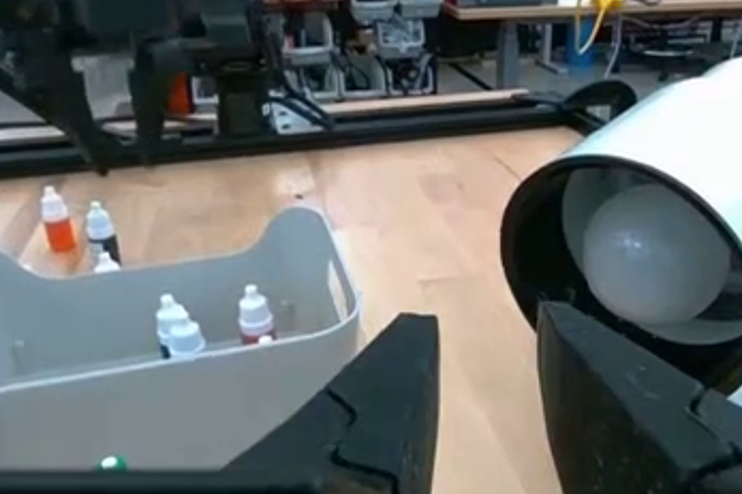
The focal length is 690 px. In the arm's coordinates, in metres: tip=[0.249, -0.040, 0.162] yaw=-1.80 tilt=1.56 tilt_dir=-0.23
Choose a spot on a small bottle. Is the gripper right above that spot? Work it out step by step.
Small bottle: at (101, 236)
Where the gripper would land: below the image
Gap right in the image ≈ -0.236 m
Gap up in the image ≈ 0.343 m
Image right, in the arm's axes = (cos(yaw), sin(yaw)) = (cos(-1.80), sin(-1.80)) = (-0.227, -0.974)
Image up, in the arm's axes = (-sin(yaw), cos(yaw)) = (0.974, -0.227)
Move = gap right * image right + gap up * image up = -0.236 * (-0.227, -0.974) + 0.343 * (0.974, -0.227) = (0.388, 0.152) m
New position = tip + move = (0.249, -0.040) + (0.388, 0.152) = (0.637, 0.112) m
Distance to move = sqrt(0.388^2 + 0.152^2) = 0.417 m
Lined up (within 0.02 m)? 0.417 >= 0.02, so no
